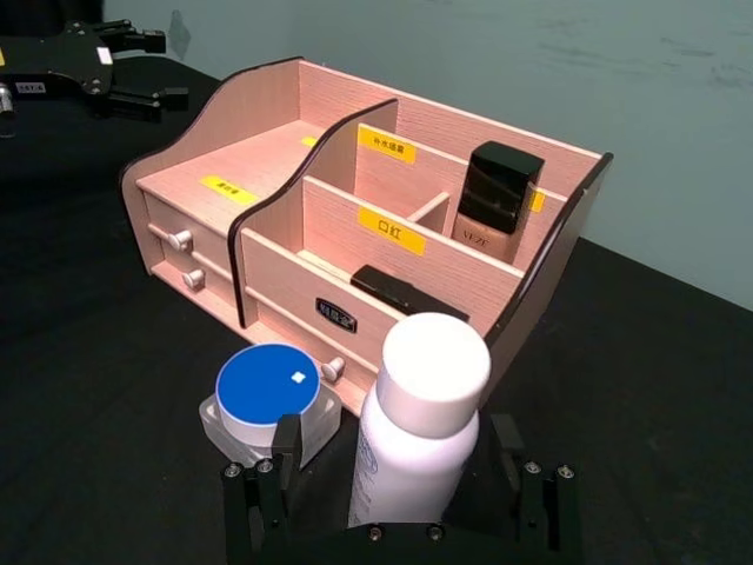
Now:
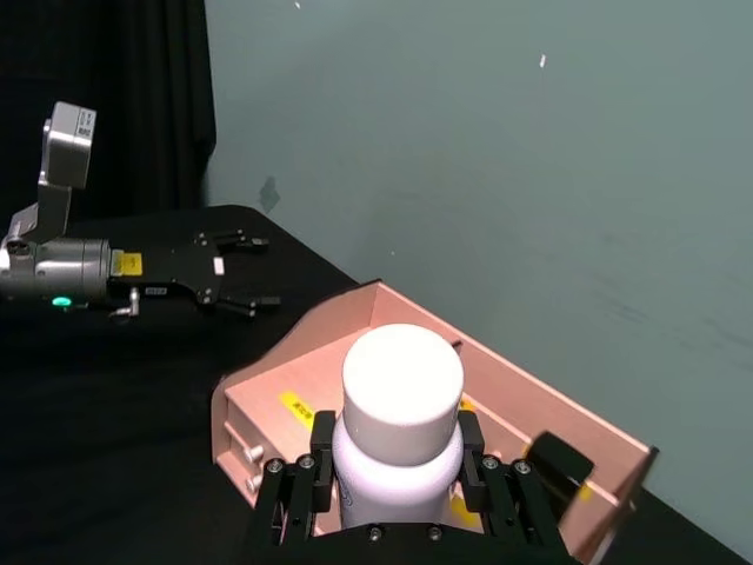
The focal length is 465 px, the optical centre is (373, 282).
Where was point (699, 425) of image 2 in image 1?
[653, 165]
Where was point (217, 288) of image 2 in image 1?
[107, 80]
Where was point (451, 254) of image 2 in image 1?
[384, 46]
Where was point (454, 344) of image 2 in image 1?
[390, 100]
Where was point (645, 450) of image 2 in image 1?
[598, 157]
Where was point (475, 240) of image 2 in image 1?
[407, 19]
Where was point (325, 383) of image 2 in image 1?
[253, 166]
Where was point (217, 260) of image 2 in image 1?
[101, 50]
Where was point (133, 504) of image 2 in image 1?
[65, 317]
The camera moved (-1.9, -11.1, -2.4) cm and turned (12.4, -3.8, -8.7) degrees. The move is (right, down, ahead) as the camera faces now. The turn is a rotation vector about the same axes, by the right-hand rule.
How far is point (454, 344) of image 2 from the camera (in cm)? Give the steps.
Same point in image 1: (390, 100)
Lens distortion: small
Corrected for the turn = (390, 100) rotated by (-12.4, 3.8, 8.7) degrees = (438, 214)
Shift in y = 214 - 344 = -130 px
Pixels from centre = 214 - 282 = -68 px
Depth = (focal length * move down - pixels from centre * move ahead) / shift = (465 * (-11.1) - (-68) * (-2.4)) / (-130) = (-5161.5 - 163.2) / (-130) = -5324.7 / (-130) = 41.0 cm
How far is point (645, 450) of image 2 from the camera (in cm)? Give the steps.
Same point in image 1: (598, 157)
Lens distortion: small
Corrected for the turn = (598, 157) rotated by (-12.4, 3.8, 8.7) degrees = (640, 295)
Shift in y = 295 - 450 = -155 px
Pixels from centre = 295 - 282 = 13 px
Depth = (focal length * move down - pixels from centre * move ahead) / shift = (465 * (-11.1) - 13 * (-2.4)) / (-155) = (-5161.5 - (-31.2)) / (-155) = -5130.3 / (-155) = 33.1 cm
